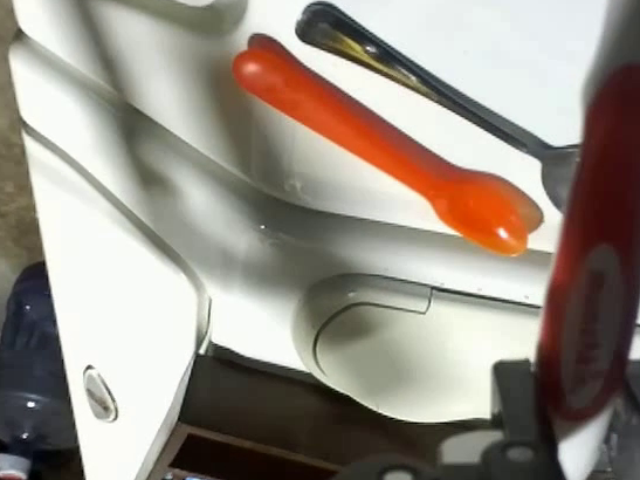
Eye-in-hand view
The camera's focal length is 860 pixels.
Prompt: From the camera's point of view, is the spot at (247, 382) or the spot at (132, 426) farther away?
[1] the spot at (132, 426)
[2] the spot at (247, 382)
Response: 1

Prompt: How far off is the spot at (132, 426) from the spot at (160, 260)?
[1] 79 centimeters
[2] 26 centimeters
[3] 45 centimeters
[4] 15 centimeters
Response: 2

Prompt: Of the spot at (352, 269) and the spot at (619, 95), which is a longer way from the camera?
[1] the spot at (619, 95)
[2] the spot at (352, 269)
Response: 2

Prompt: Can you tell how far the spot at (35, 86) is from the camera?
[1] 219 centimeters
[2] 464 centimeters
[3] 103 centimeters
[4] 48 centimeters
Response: 4

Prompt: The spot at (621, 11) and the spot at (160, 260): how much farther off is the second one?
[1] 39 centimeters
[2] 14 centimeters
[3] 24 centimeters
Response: 1

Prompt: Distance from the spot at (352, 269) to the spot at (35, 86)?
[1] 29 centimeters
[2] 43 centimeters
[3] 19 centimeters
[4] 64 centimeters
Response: 3

